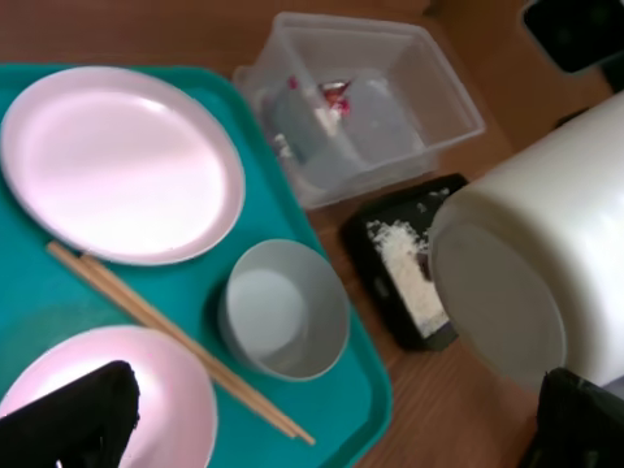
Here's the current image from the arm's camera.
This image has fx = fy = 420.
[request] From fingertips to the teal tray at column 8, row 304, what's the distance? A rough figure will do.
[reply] It's 11 in.
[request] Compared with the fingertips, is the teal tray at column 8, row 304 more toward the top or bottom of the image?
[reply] The teal tray at column 8, row 304 is closer to the top edge than the fingertips.
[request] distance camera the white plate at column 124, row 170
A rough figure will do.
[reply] About 14 in.
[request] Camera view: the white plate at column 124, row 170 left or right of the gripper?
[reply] From what I can see, left.
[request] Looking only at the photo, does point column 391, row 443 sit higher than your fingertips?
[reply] No.
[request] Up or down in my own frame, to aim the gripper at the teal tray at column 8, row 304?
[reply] Go down.
